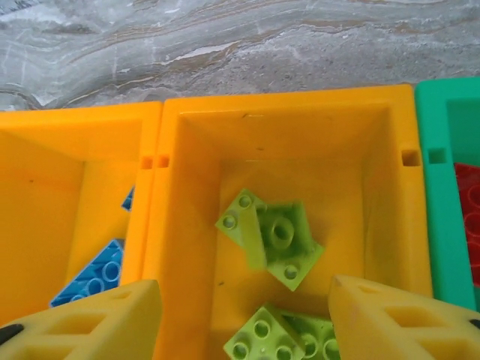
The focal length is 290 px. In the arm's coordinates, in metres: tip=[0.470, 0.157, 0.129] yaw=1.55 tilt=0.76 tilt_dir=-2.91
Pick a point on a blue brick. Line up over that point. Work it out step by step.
Blue brick: pixel (91, 278)
Going straight down, the gripper lands at: (277, 280)
Gap right in the image ≈ -0.126 m
Gap up in the image ≈ 0.002 m
Image right, in the arm's axes = (cos(yaw), sin(yaw)) = (cos(1.55), sin(1.55)) = (0.021, 1.000)
Image up, in the arm's axes = (-sin(yaw), cos(yaw)) = (-1.000, 0.021)
Move = gap right × image right + gap up × image up = -0.126 × (0.021, 1.000) + 0.002 × (-1.000, 0.021) = (-0.005, -0.126) m
New position = tip + move = (0.470, 0.157) + (-0.005, -0.126) = (0.465, 0.031) m
Distance to move = √((-0.005)² + (-0.126)²) = 0.126 m
Lined up to begin with (within 0.02 m)? 0.126 ≥ 0.02, so no
